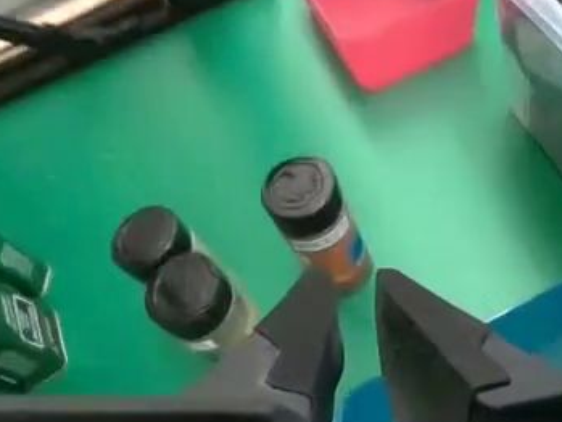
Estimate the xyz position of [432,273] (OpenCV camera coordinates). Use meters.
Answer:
(0.104, 0.042, 0.354)

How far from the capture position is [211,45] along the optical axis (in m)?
0.588

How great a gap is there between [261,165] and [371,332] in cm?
18.5

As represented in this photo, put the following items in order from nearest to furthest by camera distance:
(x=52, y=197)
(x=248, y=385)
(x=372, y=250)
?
(x=248, y=385) < (x=372, y=250) < (x=52, y=197)

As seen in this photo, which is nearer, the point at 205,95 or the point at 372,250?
the point at 372,250

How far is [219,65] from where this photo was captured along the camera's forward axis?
0.564 metres

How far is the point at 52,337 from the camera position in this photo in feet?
1.361

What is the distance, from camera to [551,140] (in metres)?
0.343

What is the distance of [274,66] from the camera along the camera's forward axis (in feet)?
1.742

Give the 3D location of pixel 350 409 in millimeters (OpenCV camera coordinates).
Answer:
(36, 103, 270)

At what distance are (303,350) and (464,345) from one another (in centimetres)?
2.1

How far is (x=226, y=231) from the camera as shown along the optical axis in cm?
43.4

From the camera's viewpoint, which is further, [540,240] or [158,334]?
[158,334]

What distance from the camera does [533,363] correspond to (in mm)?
63

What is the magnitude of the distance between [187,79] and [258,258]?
255 mm

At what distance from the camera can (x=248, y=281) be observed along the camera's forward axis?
400mm

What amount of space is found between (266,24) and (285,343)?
553mm

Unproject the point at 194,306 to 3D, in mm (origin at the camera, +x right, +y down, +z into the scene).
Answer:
(-45, 50, 275)

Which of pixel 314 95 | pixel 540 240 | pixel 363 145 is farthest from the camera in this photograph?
pixel 314 95

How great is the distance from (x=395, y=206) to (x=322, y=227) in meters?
0.112

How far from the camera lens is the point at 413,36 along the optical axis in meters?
0.421

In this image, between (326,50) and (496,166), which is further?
(326,50)

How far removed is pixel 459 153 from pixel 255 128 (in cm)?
19.1
